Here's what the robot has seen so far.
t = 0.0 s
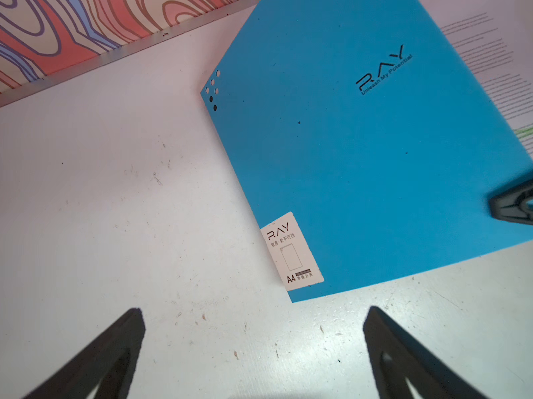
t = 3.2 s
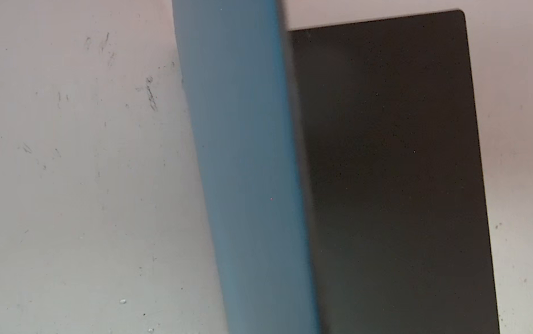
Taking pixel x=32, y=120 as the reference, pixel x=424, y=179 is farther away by 8.7 centimetres.
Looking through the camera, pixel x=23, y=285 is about 24.8 centimetres away.
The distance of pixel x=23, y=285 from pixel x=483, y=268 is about 37.8 centimetres.
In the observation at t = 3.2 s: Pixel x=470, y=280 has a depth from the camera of 35.1 centimetres.
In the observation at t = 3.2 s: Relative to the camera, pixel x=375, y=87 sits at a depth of 31.9 centimetres.
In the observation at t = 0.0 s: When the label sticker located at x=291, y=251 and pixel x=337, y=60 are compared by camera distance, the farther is the label sticker located at x=291, y=251.
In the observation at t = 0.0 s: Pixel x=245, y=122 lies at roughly 29.3 centimetres from the camera.
